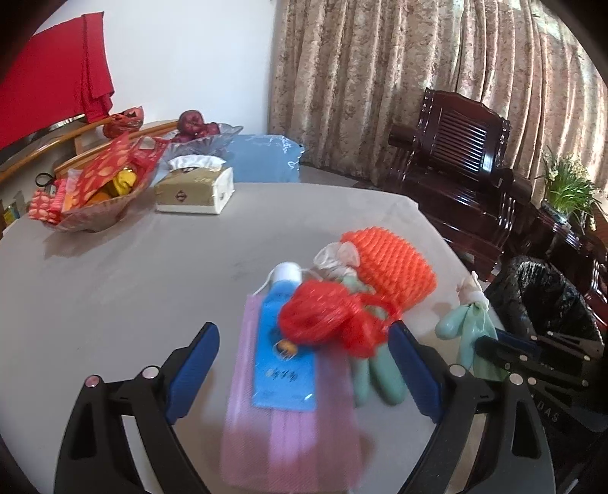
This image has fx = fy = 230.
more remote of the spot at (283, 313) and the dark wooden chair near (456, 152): dark wooden chair near (456, 152)
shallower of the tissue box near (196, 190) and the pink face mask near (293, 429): pink face mask
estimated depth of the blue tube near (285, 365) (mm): 161
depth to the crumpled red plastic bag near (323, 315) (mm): 147
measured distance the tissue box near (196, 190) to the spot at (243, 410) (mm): 298
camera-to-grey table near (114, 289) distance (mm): 203
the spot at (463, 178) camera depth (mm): 1292
